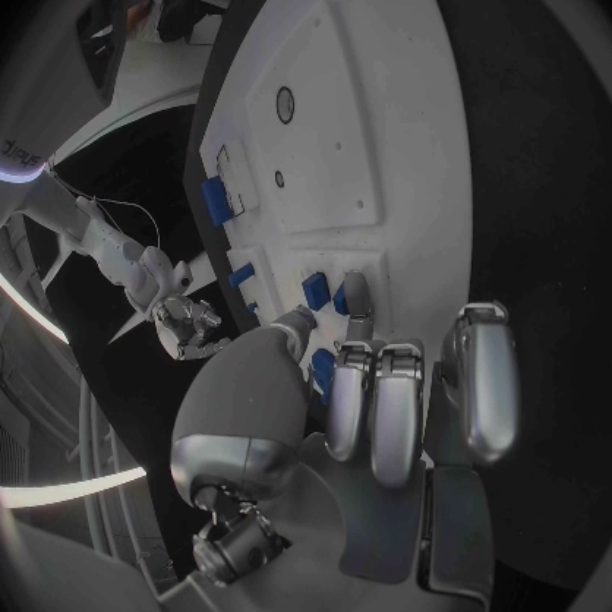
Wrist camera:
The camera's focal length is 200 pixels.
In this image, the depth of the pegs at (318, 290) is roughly 6.3 in.
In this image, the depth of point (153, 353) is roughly 44.9 in.
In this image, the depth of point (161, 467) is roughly 40.6 in.
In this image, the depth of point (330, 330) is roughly 8.3 in.
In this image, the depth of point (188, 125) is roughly 46.9 in.
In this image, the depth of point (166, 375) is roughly 45.9 in.
